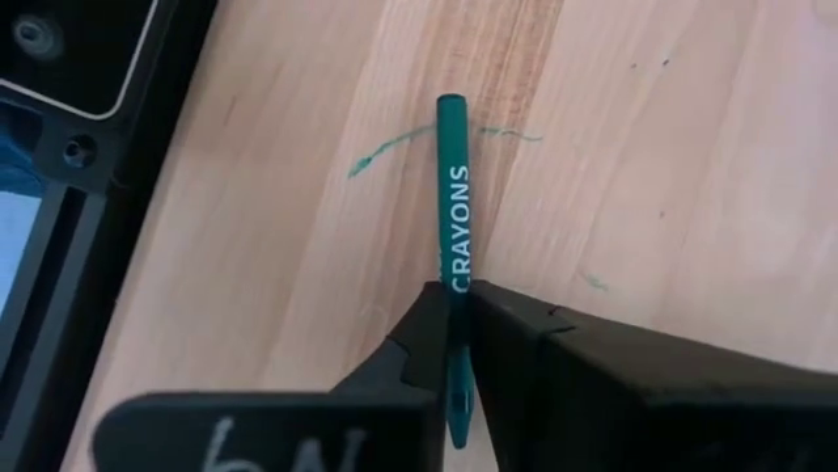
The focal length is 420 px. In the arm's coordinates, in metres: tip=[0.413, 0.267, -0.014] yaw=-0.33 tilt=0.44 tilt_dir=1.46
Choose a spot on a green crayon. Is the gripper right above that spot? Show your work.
Green crayon: pixel (453, 197)
Going straight down, the gripper lands at: (462, 306)
Gap right in the picture ≈ -0.002 m
Gap up in the picture ≈ 0.027 m
Picture right, in the arm's axes = (cos(yaw), sin(yaw)) = (cos(-0.33), sin(-0.33)) = (0.946, -0.324)
Picture up, in the arm's axes = (-sin(yaw), cos(yaw)) = (0.324, 0.946)
Move = gap right × picture right + gap up × picture up = -0.002 × (0.946, -0.324) + 0.027 × (0.324, 0.946) = (0.007, 0.026) m
Goal = tip + move = (0.413, 0.267) + (0.007, 0.026) = (0.420, 0.293) m
Length of the move = √(0.007² + 0.026²) = 0.027 m
Lined up (within 0.02 m)? 0.027 ≥ 0.02, so no
